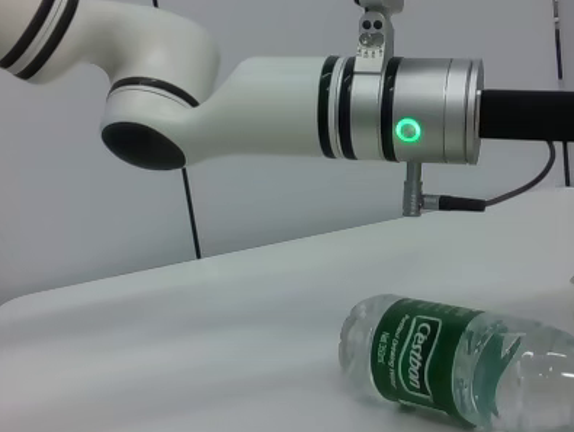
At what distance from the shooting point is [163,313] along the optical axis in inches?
29.35

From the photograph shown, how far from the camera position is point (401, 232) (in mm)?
888

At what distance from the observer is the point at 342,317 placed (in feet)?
2.214

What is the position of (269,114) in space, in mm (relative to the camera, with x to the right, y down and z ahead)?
(-10, -57, 486)

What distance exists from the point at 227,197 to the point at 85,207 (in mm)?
143

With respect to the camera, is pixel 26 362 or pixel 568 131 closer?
pixel 568 131

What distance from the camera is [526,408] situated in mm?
441

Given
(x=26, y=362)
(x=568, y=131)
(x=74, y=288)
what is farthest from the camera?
(x=74, y=288)

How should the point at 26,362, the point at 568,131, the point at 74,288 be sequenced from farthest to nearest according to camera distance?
1. the point at 74,288
2. the point at 26,362
3. the point at 568,131

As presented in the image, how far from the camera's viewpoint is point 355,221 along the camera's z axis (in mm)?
946

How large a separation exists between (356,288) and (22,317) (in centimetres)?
29.8

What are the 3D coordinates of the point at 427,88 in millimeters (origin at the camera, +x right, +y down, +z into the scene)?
(74, -67, 459)

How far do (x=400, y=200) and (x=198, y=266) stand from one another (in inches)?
9.25

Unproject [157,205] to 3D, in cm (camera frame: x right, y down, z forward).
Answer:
(-13.2, -1.1, 90.4)

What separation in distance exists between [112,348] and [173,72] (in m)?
0.253

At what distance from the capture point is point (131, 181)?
89.4cm

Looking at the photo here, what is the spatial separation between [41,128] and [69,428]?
0.389 m

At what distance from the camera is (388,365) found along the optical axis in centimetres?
49.0

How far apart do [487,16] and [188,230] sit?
385 mm

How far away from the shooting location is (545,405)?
43.6 centimetres

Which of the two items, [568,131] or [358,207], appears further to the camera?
[358,207]

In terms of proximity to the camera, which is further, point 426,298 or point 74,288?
point 74,288

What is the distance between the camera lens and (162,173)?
0.898 metres
